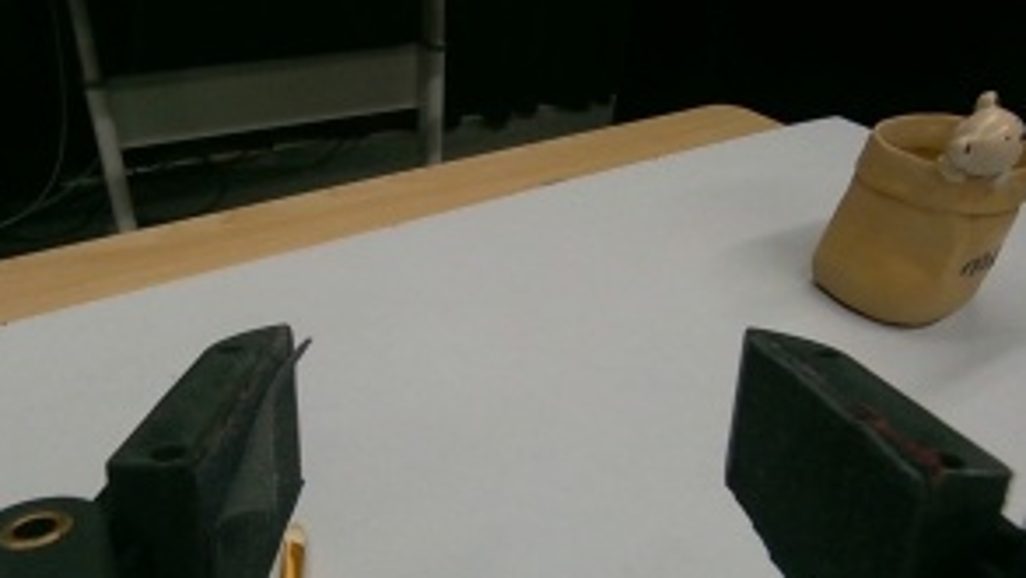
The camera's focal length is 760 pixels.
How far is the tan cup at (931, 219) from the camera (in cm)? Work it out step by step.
Actual span: about 7.1 cm
Endpoints: (851, 179), (995, 251)
Span in pixels = sqrt((995 - 851)^2 + (251 - 179)^2) = 161 px
Depth = focal length * actual span / span in pixels = 760 * 7.1 / 161 = 33.5 cm
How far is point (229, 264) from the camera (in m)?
0.433
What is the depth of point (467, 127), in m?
2.269
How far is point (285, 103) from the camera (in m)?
1.739
